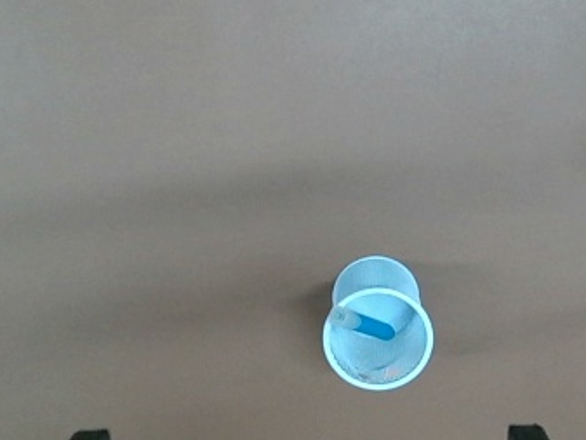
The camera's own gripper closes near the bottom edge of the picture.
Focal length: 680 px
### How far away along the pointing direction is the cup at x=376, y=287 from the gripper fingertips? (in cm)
37.5 centimetres

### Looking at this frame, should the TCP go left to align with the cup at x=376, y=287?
no

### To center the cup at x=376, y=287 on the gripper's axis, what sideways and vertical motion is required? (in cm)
3.1 centimetres to the right, then 6.0 centimetres down

